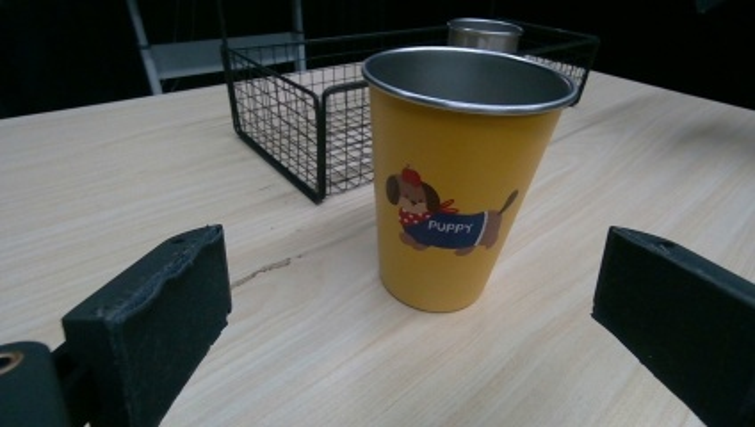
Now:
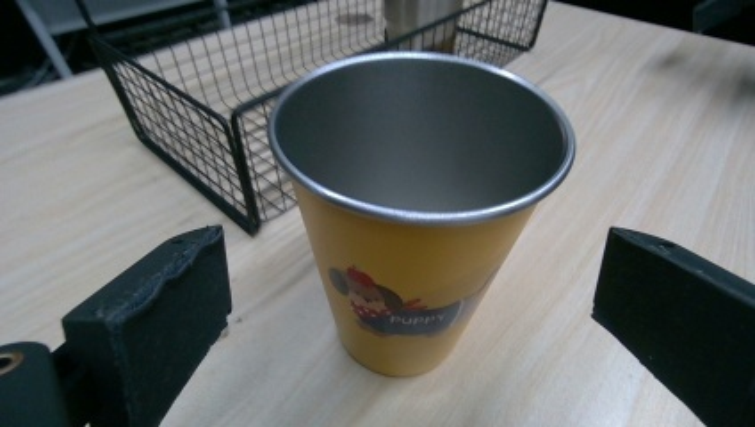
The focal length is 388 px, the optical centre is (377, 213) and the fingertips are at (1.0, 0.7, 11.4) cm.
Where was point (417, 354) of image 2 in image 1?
[445, 283]
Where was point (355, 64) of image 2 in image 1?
[424, 50]
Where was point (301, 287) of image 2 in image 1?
[353, 241]
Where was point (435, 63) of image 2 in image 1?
[484, 55]
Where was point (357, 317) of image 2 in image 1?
[401, 229]
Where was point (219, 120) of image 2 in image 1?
[312, 95]
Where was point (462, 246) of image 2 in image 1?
[489, 142]
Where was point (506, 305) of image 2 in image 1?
[528, 278]
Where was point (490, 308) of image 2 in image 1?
[513, 278]
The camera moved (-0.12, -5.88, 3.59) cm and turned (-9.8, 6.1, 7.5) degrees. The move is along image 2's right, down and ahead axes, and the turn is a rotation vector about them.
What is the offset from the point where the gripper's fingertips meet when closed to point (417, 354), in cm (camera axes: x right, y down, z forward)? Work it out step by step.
Same point in image 1: (445, 283)
Lens distortion: small
Corrected for the turn = (445, 283) rotated by (9.8, -6.1, -7.5) degrees = (406, 209)
Shift in y = 209 - 354 = -145 px
Pixels from centre = 209 - 213 = -4 px
Depth = (focal length * move down - pixels from centre * move ahead) / shift = (388 * (-5.88) - (-4) * 3.59) / (-145) = (-2281.44 - (-14.36)) / (-145) = -2267.08 / (-145) = 15.6 cm
Right of the camera = (x - centre x) * depth / focal length = (417 - 377) * 15.6 / 388 = 1.6 cm
Down from the camera = (y - centre y) * depth / focal length = (354 - 213) * 15.6 / 388 = 5.7 cm
From the fingertips = (right, down, depth) - fingertips = (1.6, 5.7, 15.6) - (1.0, 0.7, 11.4) = (0.6, 5.0, 4.2) cm
Between the fingers? no
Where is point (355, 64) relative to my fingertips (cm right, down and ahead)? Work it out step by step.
Same point in image 1: (424, 50)
Lens distortion: small
Corrected for the turn = (424, 50) rotated by (9.8, -6.1, -7.5) degrees = (357, -36)
Shift in y = -36 - 64 = -100 px
Pixels from centre = -36 - 213 = -249 px
Depth = (focal length * move down - pixels from centre * move ahead) / shift = (388 * (-5.88) - (-249) * 3.59) / (-100) = (-2281.44 - (-893.91)) / (-100) = -1387.53 / (-100) = 13.9 cm
Right of the camera = (x - centre x) * depth / focal length = (355 - 377) * 13.9 / 388 = -0.8 cm
Down from the camera = (y - centre y) * depth / focal length = (64 - 213) * 13.9 / 388 = -5.3 cm
From the fingertips = (right, down, depth) - fingertips = (-0.8, -5.3, 13.9) - (1.0, 0.7, 11.4) = (-1.8, -6.0, 2.5) cm
Between the fingers? no
